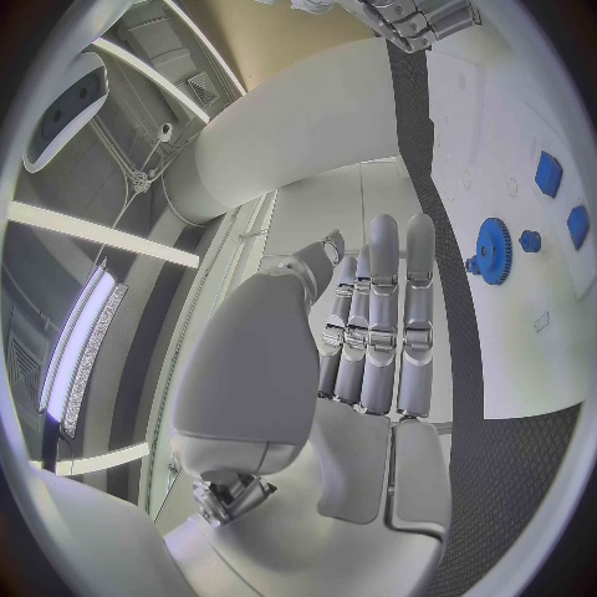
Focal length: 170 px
Prompt: Give an estimate of the distance between point (x=449, y=373) and point (x=284, y=122).
A. 1.5 m
B. 0.9 m
Response: A. 1.5 m

Prompt: How far away does point (x=294, y=236) sit from the point where this was shot?
A. 1.5 m
B. 6.7 m
C. 13.9 m
D. 3.2 m
Response: A. 1.5 m

Prompt: Do you think point (x=343, y=214) or point (x=284, y=122) is closer to the camera?
A. point (x=284, y=122)
B. point (x=343, y=214)
Response: A. point (x=284, y=122)

